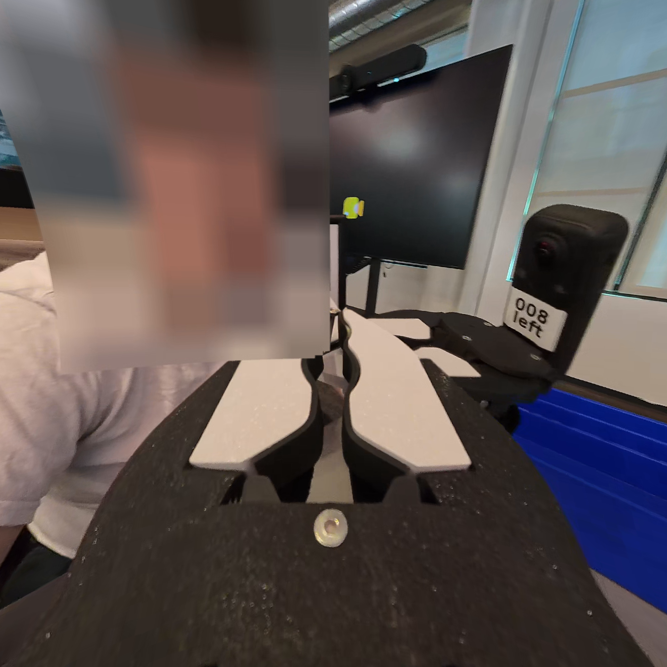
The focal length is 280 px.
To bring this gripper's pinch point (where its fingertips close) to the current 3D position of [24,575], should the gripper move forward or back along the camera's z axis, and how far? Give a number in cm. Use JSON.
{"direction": "forward", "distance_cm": 25.0}

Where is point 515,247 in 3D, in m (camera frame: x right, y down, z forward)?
(1.584, -0.747, 2.433)

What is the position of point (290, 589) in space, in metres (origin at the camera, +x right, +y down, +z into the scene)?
(-0.006, 0.038, 0.042)

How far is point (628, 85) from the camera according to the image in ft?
6.168

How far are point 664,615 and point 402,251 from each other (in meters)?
1.697

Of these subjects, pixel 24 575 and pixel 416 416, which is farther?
pixel 24 575

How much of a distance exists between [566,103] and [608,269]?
3.040 meters

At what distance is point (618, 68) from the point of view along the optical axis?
189.3 cm

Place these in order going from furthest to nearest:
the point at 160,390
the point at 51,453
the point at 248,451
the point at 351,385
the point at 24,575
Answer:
the point at 24,575
the point at 160,390
the point at 51,453
the point at 351,385
the point at 248,451

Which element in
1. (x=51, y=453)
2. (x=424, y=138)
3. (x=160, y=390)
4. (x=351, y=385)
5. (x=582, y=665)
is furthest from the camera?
(x=424, y=138)

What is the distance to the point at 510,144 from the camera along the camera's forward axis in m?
2.200

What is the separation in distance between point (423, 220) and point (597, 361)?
1.860m

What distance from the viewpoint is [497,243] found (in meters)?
2.507

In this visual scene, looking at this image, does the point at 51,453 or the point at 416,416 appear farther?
the point at 51,453

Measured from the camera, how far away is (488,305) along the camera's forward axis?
8.706 feet

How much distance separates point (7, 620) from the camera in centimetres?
22.8

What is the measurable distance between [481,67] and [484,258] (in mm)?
1486

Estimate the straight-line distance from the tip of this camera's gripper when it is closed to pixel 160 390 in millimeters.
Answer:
299

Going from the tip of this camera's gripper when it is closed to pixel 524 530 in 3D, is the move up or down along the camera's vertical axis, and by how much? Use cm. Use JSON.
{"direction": "down", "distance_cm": 4.7}

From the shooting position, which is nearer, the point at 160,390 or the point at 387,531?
the point at 387,531

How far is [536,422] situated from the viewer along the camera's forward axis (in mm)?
475

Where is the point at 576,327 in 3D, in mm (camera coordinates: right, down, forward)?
(140, -3, 162)

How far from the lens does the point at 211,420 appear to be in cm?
7.2

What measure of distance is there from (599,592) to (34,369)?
0.329 m

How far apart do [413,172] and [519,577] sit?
1878 mm

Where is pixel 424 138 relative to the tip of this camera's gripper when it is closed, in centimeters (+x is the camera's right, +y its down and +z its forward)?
(49.3, -104.5, 137.5)

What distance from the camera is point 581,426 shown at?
43.3 cm
